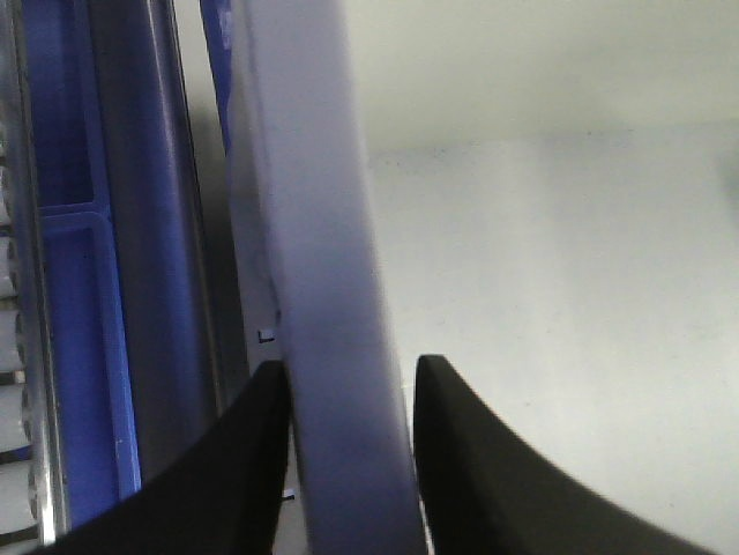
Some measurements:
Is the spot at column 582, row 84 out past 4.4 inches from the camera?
yep
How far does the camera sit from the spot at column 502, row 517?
about 65 millimeters
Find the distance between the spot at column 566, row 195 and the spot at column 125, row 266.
about 241 millimeters
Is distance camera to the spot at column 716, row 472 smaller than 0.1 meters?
nope
